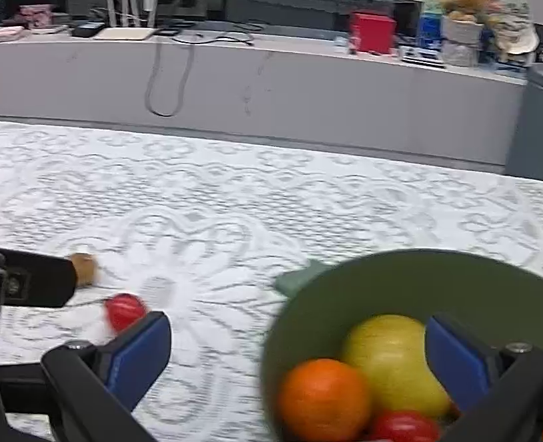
what depth is pixel (x=537, y=380) at
[A] 0.35 m
[B] 0.16 m
[C] 0.08 m
[D] 0.74 m
[C]
Where along the depth axis is pixel (x=246, y=73), counting from the camera?
[A] 1.00 m
[B] 1.59 m
[B]
Which one is more in the foreground, pixel (x=537, y=37) or pixel (x=379, y=429)?
[A] pixel (x=379, y=429)
[B] pixel (x=537, y=37)
[A]
Depth reading at pixel (x=179, y=110)?
[A] 3.14 m
[B] 1.68 m
[B]
What's the distance to pixel (x=105, y=93) from the camera position?
[A] 3.58 m
[B] 1.68 m
[B]
